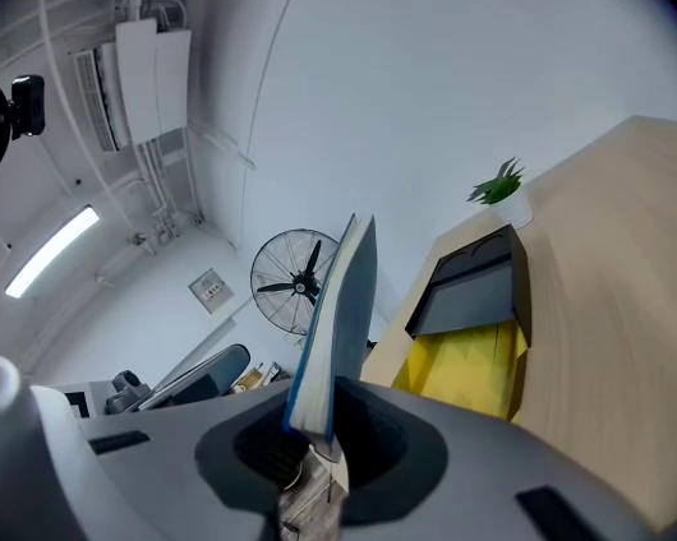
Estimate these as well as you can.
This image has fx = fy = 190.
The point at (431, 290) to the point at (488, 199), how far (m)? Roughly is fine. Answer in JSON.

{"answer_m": 0.29}

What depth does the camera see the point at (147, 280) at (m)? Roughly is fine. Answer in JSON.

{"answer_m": 2.05}

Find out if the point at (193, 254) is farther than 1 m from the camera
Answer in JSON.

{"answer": true}

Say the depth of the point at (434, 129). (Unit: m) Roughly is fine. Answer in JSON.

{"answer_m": 0.63}

